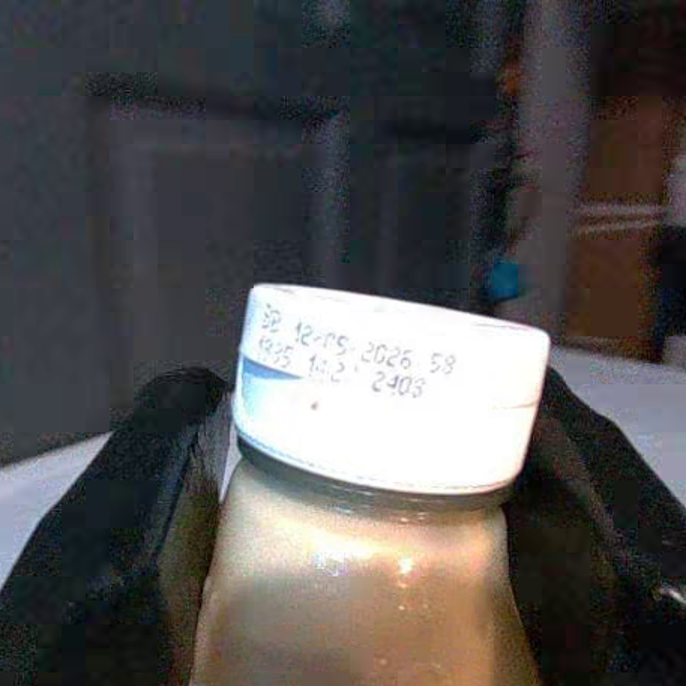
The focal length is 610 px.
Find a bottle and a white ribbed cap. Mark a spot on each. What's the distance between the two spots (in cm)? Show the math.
Bottle: at (359, 604), depth: about 6.7 cm
White ribbed cap: at (370, 391), depth: about 6.4 cm
Difference across the image: about 2.4 cm
Depth difference = 6.7 - 6.4 = 0.3 cm
Straight-line distance = sqrt(difference across the image^2 + depth difference^2) = sqrt(2.4^2 + 0.3^2) = 2.4 cm
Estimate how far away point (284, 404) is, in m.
0.068
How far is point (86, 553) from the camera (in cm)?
5.9
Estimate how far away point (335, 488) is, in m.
0.067
